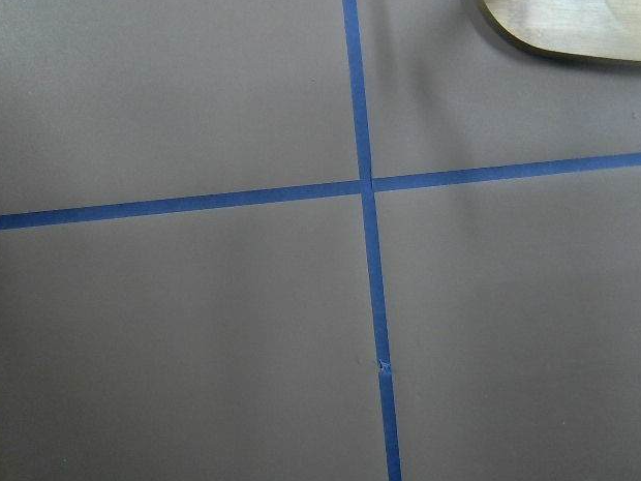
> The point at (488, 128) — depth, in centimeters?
35.1 cm.
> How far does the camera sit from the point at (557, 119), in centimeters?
35.4 cm.
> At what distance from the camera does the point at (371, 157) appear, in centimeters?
34.6 cm.
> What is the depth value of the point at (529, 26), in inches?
13.4 in.
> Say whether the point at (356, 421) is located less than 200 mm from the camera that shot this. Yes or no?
No.
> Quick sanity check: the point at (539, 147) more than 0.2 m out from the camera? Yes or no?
Yes.
